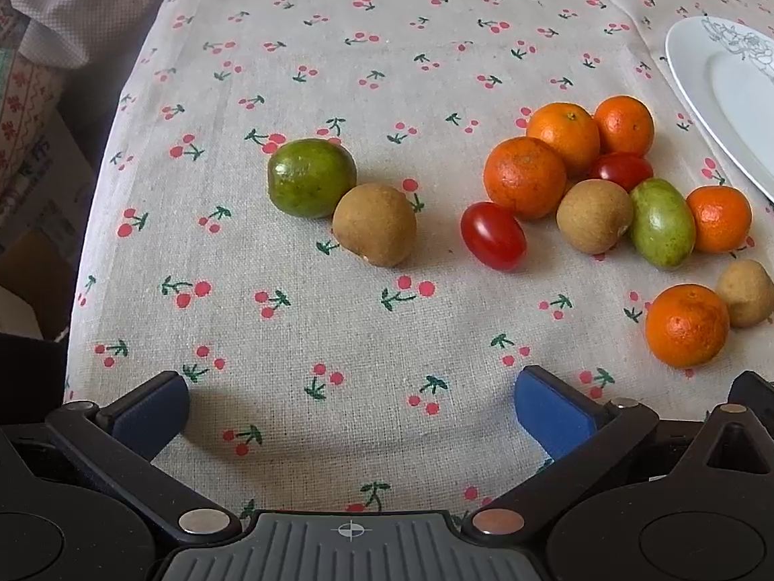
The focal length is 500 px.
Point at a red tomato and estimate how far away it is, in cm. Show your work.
Pixel: (494, 237)
Endpoints: (467, 208), (520, 262)
Size in the image = √((520 - 467)² + (262 - 208)²) = 76 px
Physical size ≈ 2.6 cm
Distance = focal length · physical size / size in the image = 500 · 2.6 / 76 = 17.1 cm
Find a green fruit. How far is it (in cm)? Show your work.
Pixel: (310, 177)
Endpoints: (267, 178), (357, 178)
Size in the image = 357 - 267 = 90 px
Physical size ≈ 3.1 cm
Distance = focal length · physical size / size in the image = 500 · 3.1 / 90 = 17.2 cm
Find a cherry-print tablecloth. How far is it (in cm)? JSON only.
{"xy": [386, 58], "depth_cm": 23.8}
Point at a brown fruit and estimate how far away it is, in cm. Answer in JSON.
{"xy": [374, 224], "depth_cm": 16.0}
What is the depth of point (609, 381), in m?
0.148
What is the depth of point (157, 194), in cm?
19.3
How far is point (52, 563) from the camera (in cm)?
4.6
